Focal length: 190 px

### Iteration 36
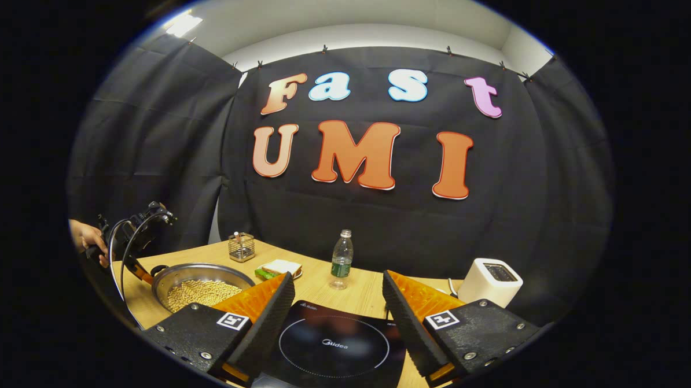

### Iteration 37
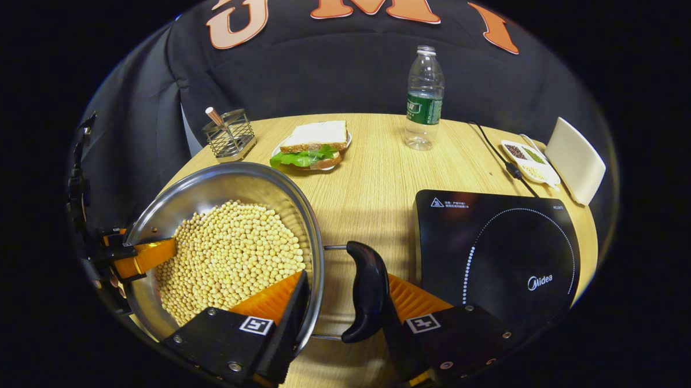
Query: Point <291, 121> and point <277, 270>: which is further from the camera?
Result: point <291, 121>
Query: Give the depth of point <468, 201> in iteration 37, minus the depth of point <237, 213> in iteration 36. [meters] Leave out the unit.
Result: -0.771
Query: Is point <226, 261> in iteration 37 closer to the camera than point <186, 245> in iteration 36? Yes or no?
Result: Yes.
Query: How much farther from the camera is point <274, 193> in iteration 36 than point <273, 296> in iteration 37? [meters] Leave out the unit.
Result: 0.746
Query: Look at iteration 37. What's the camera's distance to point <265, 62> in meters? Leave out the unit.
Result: 0.384
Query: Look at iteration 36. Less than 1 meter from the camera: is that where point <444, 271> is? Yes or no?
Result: Yes.
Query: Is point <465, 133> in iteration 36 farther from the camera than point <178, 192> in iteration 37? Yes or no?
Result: Yes.
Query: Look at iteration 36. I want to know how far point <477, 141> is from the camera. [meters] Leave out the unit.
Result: 0.562
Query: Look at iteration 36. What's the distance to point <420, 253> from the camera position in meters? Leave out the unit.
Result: 0.680
